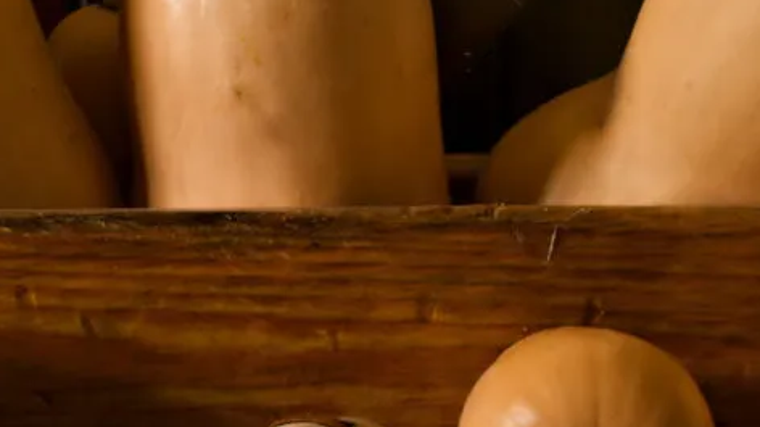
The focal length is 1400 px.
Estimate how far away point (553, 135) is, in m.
0.71
